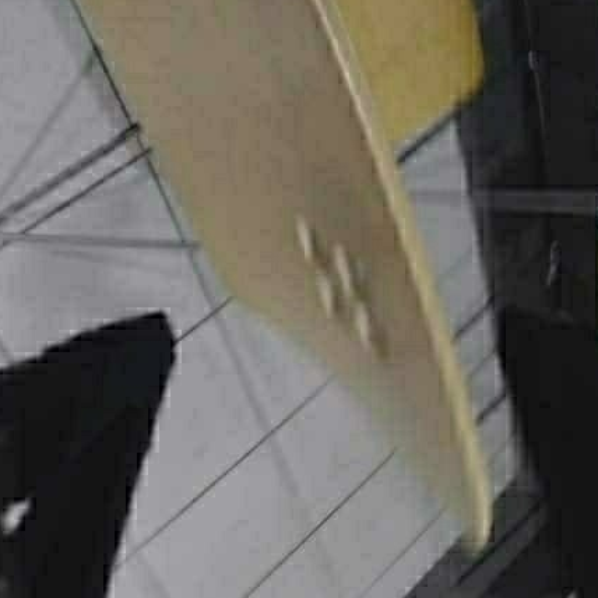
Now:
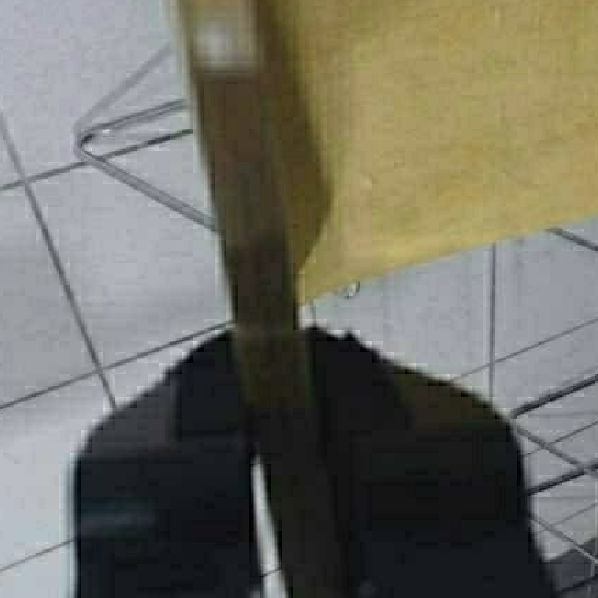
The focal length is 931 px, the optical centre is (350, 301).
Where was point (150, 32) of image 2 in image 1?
[23, 123]
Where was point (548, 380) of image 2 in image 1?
hidden
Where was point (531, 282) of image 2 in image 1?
hidden
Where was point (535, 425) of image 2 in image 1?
hidden
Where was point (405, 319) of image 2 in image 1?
hidden
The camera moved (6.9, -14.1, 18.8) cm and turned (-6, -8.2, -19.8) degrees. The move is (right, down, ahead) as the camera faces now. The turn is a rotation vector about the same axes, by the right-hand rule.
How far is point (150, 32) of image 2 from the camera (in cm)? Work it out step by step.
In image 1: (23, 123)
Lens distortion: small
Corrected for the turn = (23, 123) rotated by (6, 8.2, 19.8) degrees = (251, -49)
Disparity in x = 251 − 150 = 101 px
Pixels from centre = 251 − 350 = -99 px
Depth = (focal length × move right − pixels from centre × move ahead) / disparity = (931 × 6.9 − (-99) × 18.8) / 101 = (6423.9 − (-1861.2)) / 101 = 8285.1 / 101 = 82.0 cm
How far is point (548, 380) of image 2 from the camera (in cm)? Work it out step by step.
In image 1: hidden, so can't triangulate
Depth ≈ 130.0 cm
